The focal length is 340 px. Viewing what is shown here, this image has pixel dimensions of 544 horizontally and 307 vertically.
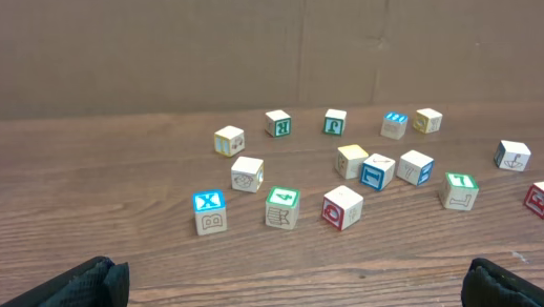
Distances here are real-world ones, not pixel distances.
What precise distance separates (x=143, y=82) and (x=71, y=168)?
0.208 metres

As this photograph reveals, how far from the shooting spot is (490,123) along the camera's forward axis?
59.1 centimetres

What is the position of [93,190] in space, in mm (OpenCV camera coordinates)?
(-211, 44, 409)

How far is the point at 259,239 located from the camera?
342mm

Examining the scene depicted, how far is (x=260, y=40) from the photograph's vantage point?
582 mm

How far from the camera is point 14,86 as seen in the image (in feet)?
1.908

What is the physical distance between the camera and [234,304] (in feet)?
0.911

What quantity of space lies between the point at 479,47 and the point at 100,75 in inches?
27.31

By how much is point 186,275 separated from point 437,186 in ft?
1.038

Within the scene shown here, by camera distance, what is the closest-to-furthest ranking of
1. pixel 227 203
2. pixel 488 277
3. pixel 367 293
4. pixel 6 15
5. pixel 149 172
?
pixel 488 277
pixel 367 293
pixel 227 203
pixel 149 172
pixel 6 15

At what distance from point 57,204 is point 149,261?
15.2 cm

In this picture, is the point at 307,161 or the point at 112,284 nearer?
the point at 112,284

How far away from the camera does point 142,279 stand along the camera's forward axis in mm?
298

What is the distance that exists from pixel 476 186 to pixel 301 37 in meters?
0.365

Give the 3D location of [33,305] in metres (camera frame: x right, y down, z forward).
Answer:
(-0.046, 0.030, 0.067)

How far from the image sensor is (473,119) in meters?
0.604

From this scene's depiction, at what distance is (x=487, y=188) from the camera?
41.9 centimetres

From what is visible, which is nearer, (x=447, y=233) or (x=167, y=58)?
(x=447, y=233)

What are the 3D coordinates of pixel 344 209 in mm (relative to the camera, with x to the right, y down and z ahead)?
(73, 56, 338)

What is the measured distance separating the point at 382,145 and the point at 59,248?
1.408 ft

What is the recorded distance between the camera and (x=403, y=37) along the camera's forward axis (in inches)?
23.95

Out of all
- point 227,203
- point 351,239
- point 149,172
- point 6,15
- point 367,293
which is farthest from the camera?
point 6,15

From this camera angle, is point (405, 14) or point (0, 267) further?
point (405, 14)
